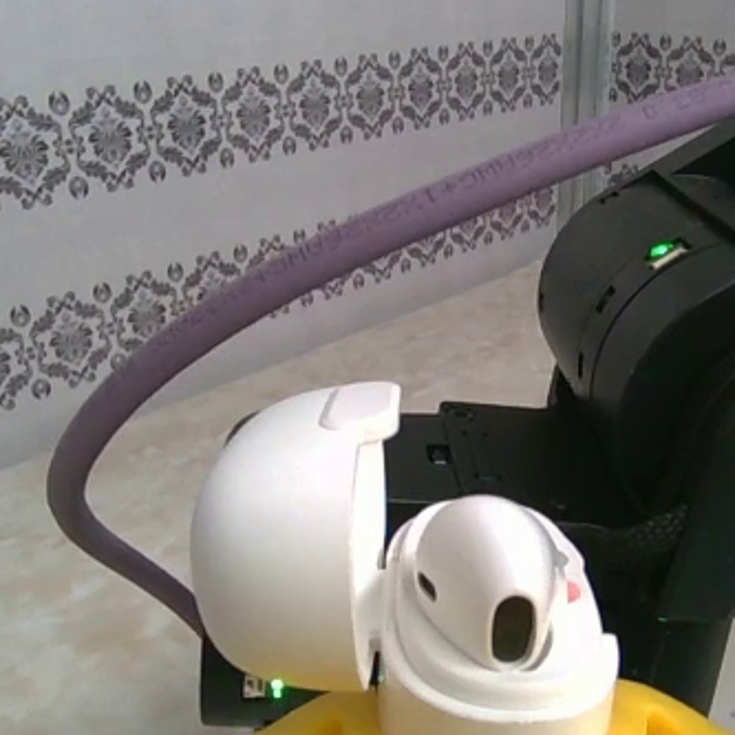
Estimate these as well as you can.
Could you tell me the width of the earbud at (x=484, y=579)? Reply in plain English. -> The earbud at (x=484, y=579) has a width of 1.2 cm.
